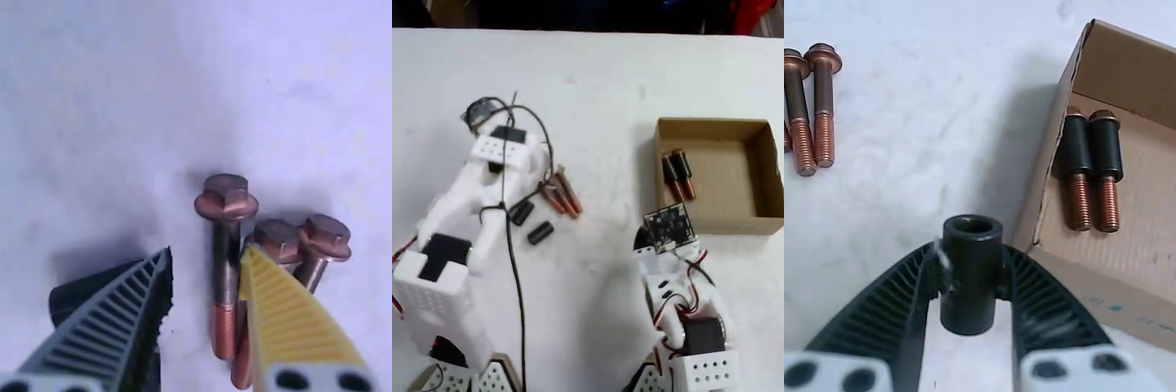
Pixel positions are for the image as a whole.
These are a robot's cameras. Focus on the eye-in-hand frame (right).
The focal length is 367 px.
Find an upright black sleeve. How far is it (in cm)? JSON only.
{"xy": [970, 279], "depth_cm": 12.0}
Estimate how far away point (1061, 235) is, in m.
0.20
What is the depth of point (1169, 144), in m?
0.25
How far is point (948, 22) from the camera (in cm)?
26.3
